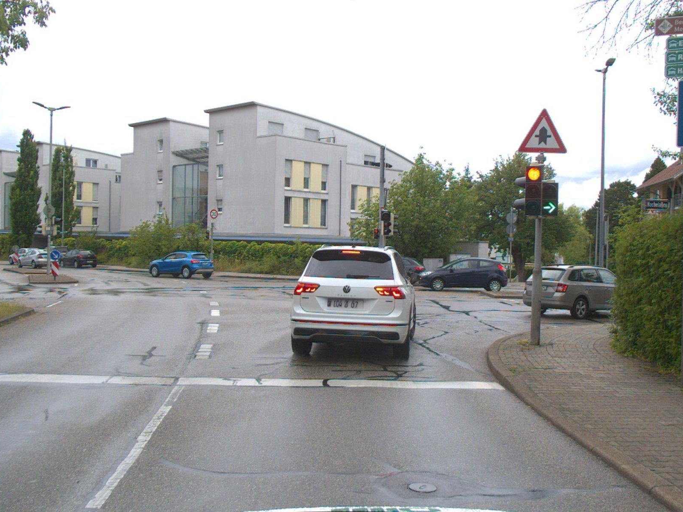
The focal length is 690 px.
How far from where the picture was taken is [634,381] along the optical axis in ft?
27.5

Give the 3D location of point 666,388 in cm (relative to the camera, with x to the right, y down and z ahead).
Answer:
(376, 146, 795)

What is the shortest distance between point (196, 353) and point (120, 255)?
52.0 metres

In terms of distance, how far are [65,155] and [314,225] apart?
28.5m

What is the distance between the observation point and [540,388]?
7.90 meters

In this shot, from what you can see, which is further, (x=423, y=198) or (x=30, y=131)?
(x=30, y=131)

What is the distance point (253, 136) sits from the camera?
55140 millimetres

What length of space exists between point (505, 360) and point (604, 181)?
20.2 metres

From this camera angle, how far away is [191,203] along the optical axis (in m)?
65.3

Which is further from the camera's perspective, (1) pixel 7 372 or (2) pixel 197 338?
(2) pixel 197 338

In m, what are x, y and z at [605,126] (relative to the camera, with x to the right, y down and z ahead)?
(10.67, -5.01, 27.73)

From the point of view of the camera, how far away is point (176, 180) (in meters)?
63.9

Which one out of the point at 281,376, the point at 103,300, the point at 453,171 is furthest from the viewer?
the point at 453,171

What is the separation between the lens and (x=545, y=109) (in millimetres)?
11944

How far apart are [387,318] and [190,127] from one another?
5861cm

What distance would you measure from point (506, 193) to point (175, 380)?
5580 cm

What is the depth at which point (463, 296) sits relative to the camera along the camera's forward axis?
26486 millimetres

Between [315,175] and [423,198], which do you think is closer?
[423,198]

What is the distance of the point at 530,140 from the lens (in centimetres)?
1202

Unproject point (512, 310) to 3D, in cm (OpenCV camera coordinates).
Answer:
(524, 159, 2100)

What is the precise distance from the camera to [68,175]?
68192 millimetres

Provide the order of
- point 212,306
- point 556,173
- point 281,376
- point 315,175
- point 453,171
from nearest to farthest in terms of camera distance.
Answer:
point 281,376
point 212,306
point 453,171
point 315,175
point 556,173

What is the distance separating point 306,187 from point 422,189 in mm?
17302
